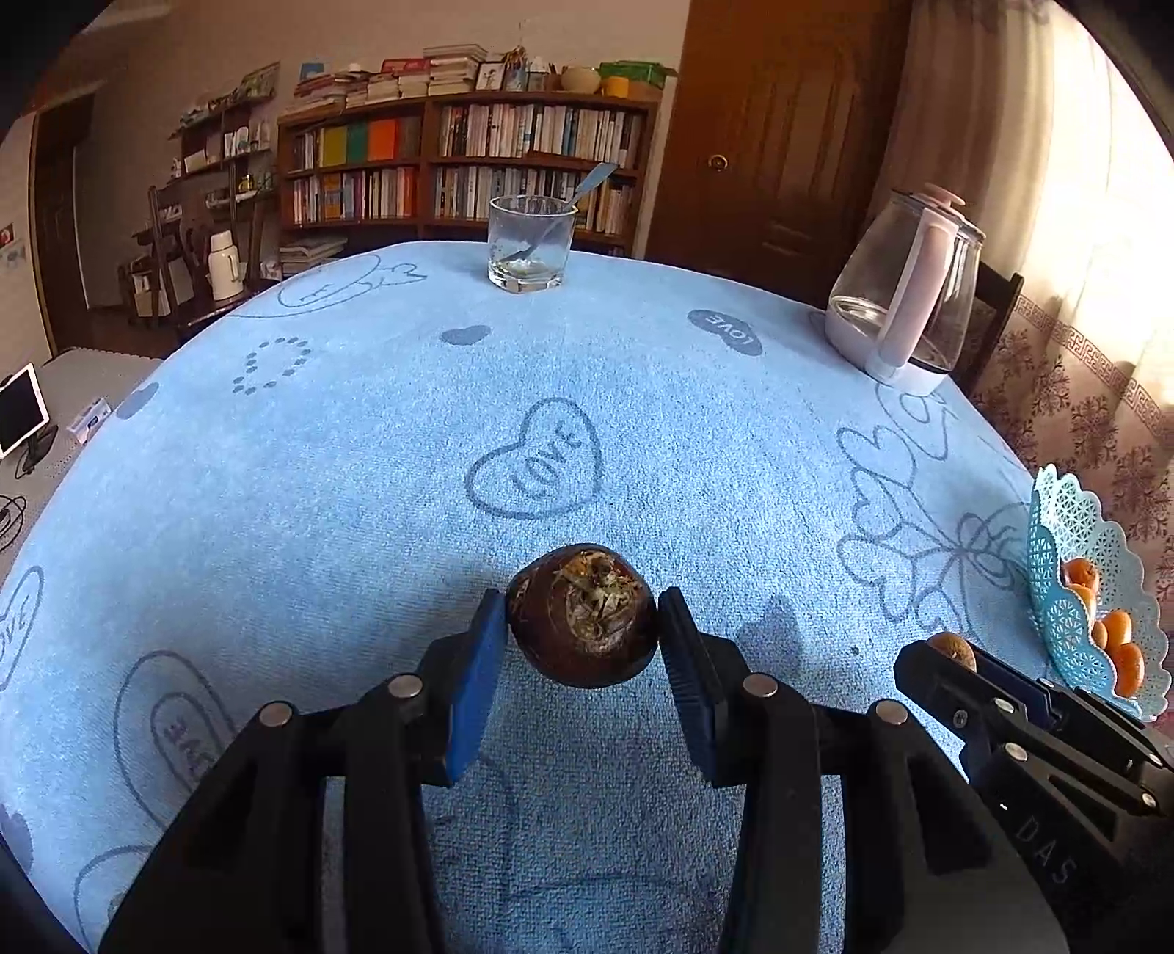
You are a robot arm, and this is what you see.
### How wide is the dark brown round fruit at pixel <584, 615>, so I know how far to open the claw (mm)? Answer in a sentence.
The estimated width of the dark brown round fruit at pixel <584, 615> is 38 millimeters.

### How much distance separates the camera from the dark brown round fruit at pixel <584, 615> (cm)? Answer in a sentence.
From the lens, the dark brown round fruit at pixel <584, 615> is about 11 centimeters away.

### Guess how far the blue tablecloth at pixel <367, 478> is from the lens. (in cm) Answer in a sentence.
Along the camera's viewing axis, the blue tablecloth at pixel <367, 478> is 18 centimeters out.

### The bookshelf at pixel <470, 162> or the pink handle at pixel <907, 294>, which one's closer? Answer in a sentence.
Of the pink handle at pixel <907, 294> and the bookshelf at pixel <470, 162>, the shallower in depth is the pink handle.

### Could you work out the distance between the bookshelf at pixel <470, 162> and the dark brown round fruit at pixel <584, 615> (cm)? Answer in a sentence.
A straight line from the bookshelf at pixel <470, 162> to the dark brown round fruit at pixel <584, 615> would be 178 centimeters long.

